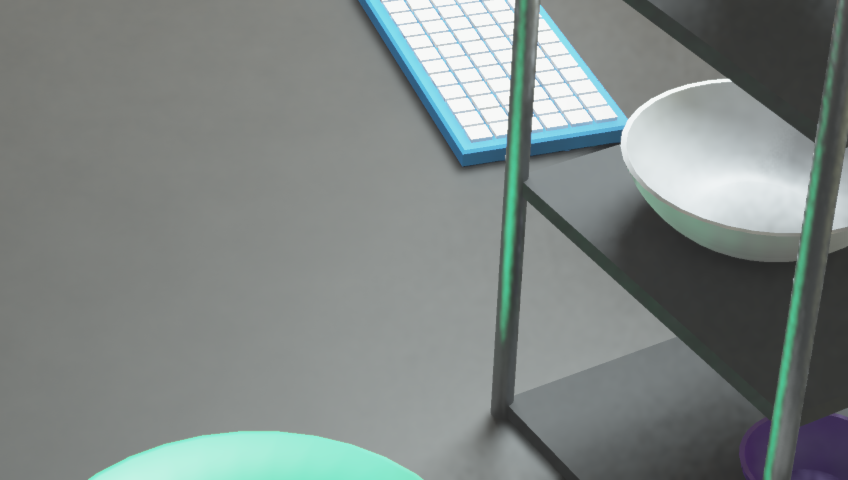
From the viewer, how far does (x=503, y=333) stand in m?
1.26

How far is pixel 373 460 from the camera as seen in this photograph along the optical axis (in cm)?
122.9

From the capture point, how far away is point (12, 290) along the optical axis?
1.39 meters

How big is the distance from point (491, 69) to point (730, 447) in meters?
0.44

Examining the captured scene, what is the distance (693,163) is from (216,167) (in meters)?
0.43

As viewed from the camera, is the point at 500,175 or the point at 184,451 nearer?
the point at 184,451

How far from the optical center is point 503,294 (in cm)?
124.3

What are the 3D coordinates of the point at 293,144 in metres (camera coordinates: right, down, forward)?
(-0.093, -0.068, 1.539)

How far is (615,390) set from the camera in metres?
1.30

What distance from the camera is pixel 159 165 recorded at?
151.2cm

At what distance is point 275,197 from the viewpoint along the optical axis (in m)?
1.48

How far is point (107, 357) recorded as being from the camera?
1333mm

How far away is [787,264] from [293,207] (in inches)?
17.19

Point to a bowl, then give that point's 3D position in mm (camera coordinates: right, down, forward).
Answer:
(726, 171), at (168, -38, 1204)

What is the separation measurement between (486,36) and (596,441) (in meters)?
0.47

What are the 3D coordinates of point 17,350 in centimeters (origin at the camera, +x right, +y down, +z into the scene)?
(-25.1, 6.8, 133.6)

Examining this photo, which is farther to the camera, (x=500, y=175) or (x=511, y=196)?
(x=500, y=175)

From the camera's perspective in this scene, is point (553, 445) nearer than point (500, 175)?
Yes
